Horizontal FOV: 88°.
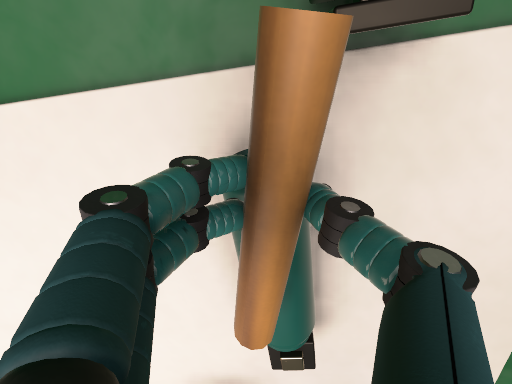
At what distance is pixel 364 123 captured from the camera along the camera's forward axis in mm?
193

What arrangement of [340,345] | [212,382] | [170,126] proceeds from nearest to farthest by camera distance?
[170,126] < [340,345] < [212,382]

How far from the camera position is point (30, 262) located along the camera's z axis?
0.930ft

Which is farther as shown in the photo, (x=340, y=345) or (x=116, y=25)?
(x=340, y=345)

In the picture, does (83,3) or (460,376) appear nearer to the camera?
(460,376)

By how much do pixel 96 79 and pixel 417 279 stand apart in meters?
0.230

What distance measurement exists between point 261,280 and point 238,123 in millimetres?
117

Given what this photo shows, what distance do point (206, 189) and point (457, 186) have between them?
0.210 metres

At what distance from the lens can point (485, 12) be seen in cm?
16.3

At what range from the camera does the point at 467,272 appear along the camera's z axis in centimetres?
7.5

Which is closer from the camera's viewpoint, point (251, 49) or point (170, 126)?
point (251, 49)

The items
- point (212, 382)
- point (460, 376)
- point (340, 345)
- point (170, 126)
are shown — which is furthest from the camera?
point (212, 382)

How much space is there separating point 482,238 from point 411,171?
100 millimetres

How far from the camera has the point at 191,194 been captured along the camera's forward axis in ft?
0.311

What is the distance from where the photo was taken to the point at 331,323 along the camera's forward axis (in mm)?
302

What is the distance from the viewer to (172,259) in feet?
0.317

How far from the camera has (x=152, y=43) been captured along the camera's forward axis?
182mm

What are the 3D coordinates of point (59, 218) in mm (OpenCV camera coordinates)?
(-186, 25, 252)

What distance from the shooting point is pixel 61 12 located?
0.177 metres

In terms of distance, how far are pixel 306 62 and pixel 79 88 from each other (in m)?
0.197

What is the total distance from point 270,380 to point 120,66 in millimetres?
410

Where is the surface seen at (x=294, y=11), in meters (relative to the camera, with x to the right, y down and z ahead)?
(0.010, -0.047, 0.069)

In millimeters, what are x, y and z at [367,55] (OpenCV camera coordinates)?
(72, -88, 172)
